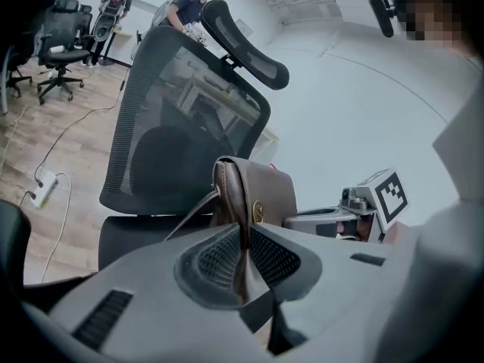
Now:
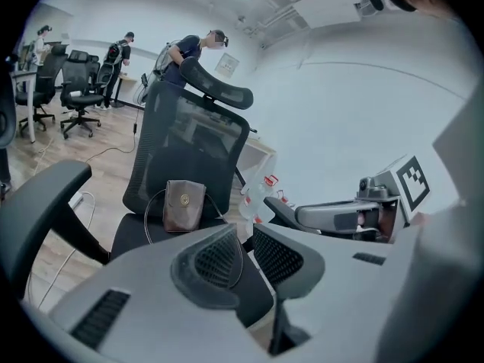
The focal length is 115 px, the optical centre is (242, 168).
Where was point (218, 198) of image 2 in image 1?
hidden
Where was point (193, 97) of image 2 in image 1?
[208, 57]
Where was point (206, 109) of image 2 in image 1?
[220, 76]
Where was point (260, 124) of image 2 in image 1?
hidden
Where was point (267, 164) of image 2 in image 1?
[267, 150]
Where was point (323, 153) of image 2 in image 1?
[329, 154]
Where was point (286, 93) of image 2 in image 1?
[302, 78]
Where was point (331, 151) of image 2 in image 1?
[337, 154]
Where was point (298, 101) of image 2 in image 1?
[313, 90]
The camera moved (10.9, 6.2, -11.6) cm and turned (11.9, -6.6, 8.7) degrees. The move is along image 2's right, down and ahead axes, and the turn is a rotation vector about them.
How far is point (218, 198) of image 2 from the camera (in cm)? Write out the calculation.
Same point in image 1: hidden, so can't triangulate
Depth ~ 54.3 cm
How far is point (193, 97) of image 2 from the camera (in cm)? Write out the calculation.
Same point in image 1: (208, 57)
Lens distortion: too large to triangulate
Depth ~ 46.3 cm
